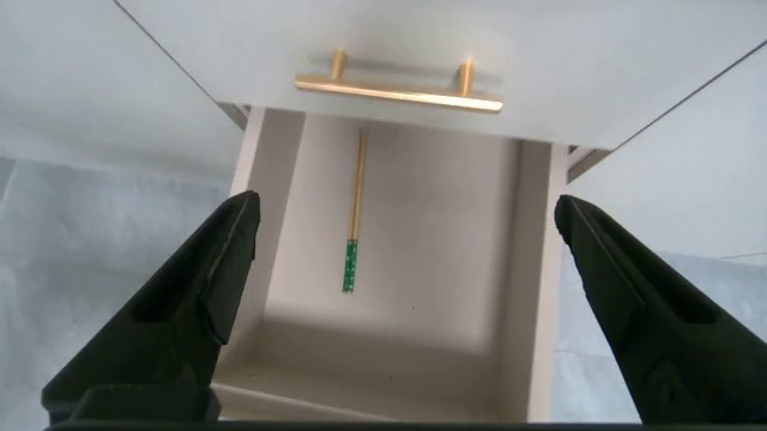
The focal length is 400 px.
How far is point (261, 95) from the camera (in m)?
0.362
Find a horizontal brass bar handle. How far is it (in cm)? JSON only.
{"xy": [459, 99], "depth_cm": 28.0}
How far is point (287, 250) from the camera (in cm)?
54.9
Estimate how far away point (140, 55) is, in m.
0.318
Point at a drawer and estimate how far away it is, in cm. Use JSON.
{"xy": [592, 64], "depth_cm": 24.4}
